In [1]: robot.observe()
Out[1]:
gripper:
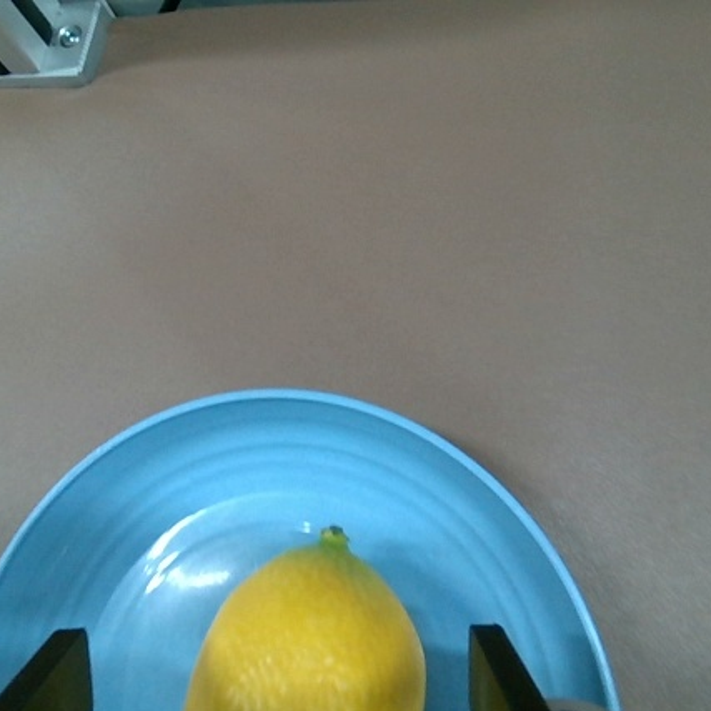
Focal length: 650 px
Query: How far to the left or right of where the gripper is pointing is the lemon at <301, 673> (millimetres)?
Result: right by 6 millimeters
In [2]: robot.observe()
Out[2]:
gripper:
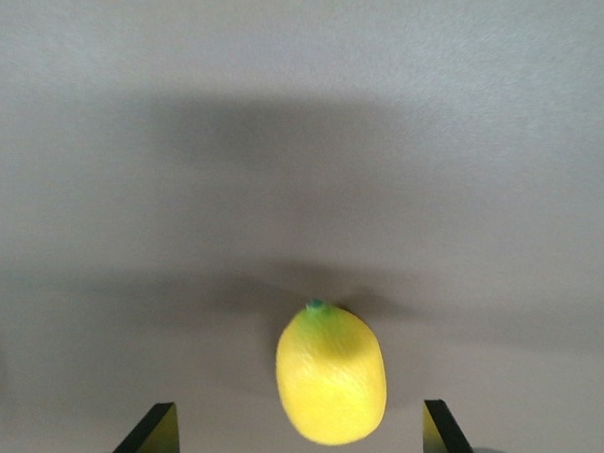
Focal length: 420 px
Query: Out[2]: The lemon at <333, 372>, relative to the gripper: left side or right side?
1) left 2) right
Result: 2) right
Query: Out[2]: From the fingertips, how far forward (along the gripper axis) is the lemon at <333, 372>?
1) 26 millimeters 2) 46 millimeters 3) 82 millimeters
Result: 2) 46 millimeters
